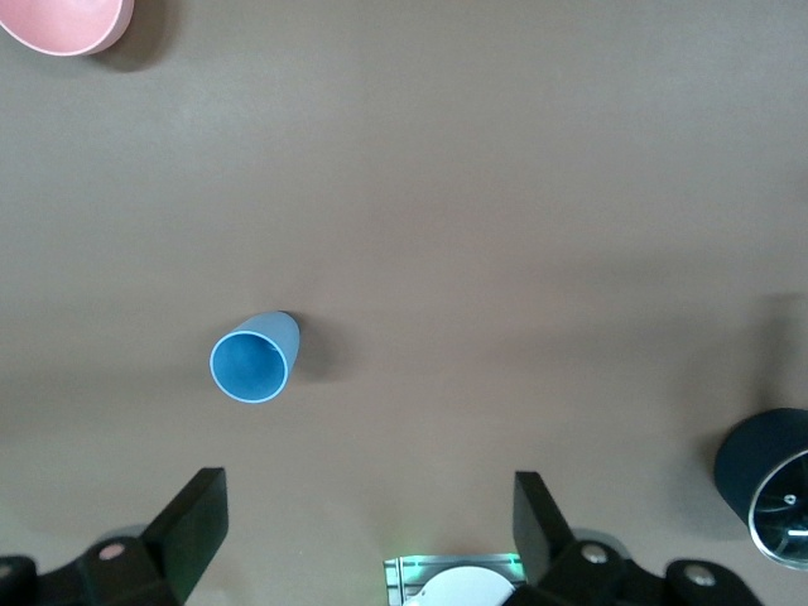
depth from camera for the blue cup at 254,359 55 centimetres
Say whether the blue cup at 254,359 is left of the gripper. (yes/no) yes
